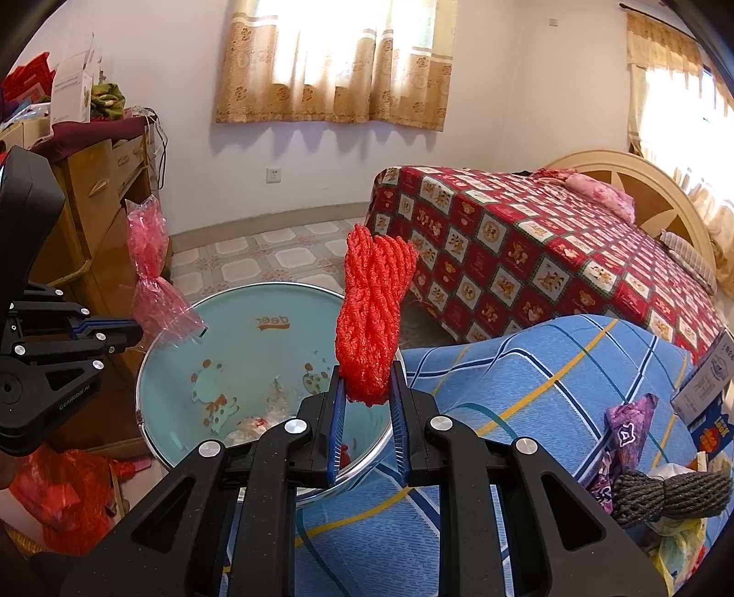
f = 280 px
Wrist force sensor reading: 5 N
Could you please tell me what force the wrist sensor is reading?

The wrist force sensor is reading 5 N.

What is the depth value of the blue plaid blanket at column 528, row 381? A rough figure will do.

20 centimeters

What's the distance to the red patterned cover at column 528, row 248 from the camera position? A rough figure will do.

58 centimeters

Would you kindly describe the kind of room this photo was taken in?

It appears to be a bedroom with white walls and a tiled floor.

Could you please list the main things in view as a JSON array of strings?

["robot gripper", "red braided bundle", "light blue round basin", "pink plastic wrapper", "bed", "pillow", "curtains", "wooden cabinet", "red plastic bag", "blue striped cloth", "dark grey braided bundle", "purple wrapper", "wall socket"]

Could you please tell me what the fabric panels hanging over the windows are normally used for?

Curtains are normally used to block or soften the light from a window and to give privacy.

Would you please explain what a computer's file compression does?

File compression encodes data more compactly so that it takes up less storage space and can be sent more quickly.

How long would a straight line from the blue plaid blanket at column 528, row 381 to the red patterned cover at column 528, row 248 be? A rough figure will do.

50 centimeters

